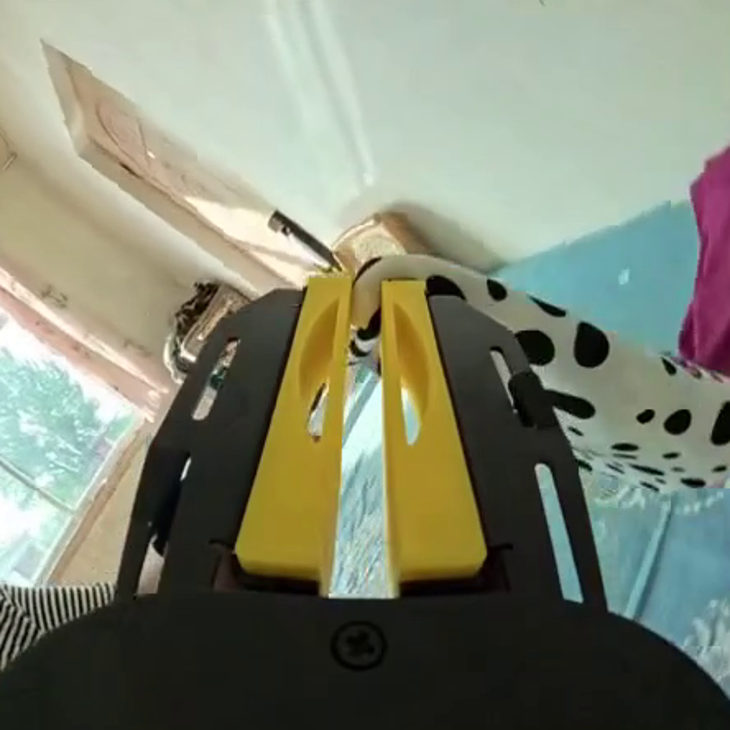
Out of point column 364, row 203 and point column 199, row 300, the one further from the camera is point column 199, row 300.
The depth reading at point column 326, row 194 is 1.28 meters.
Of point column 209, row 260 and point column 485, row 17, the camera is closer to point column 485, row 17.
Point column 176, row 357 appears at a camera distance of 2.74 meters.
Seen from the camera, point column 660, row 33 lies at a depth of 0.46 meters.
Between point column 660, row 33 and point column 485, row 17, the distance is 0.27 meters.
